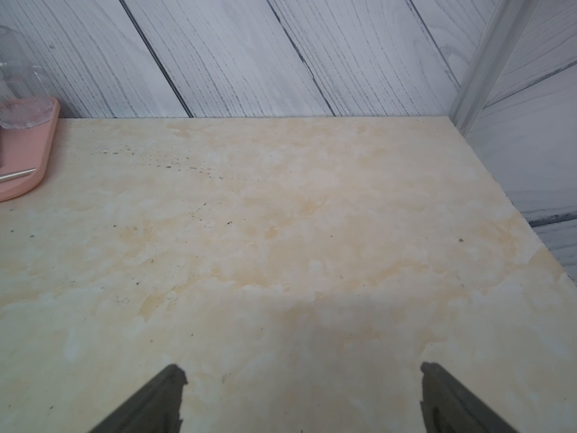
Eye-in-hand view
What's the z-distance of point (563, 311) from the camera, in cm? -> 17.6 cm
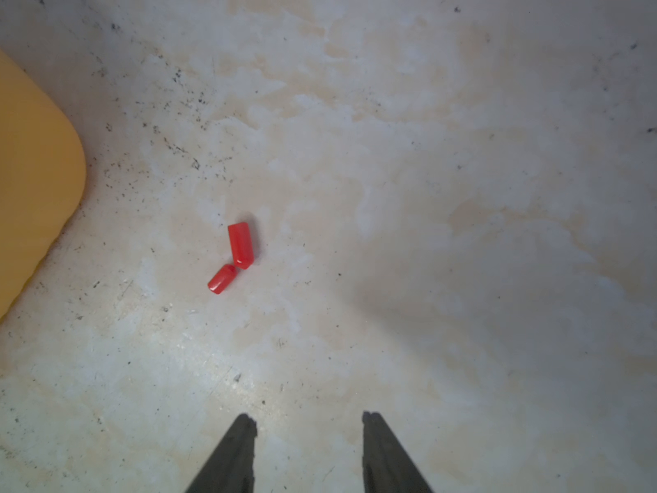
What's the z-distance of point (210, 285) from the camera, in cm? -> 15.5 cm
